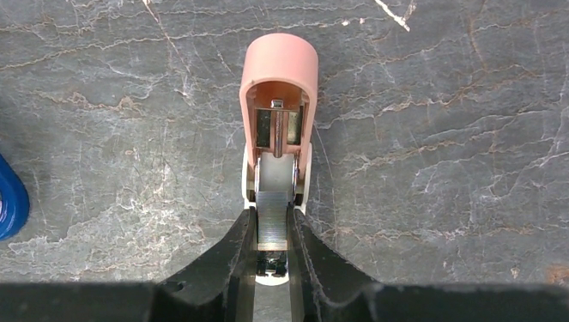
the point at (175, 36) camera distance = 16.7 centimeters
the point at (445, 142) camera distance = 16.9 centimeters
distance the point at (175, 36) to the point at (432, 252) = 15.4 centimeters
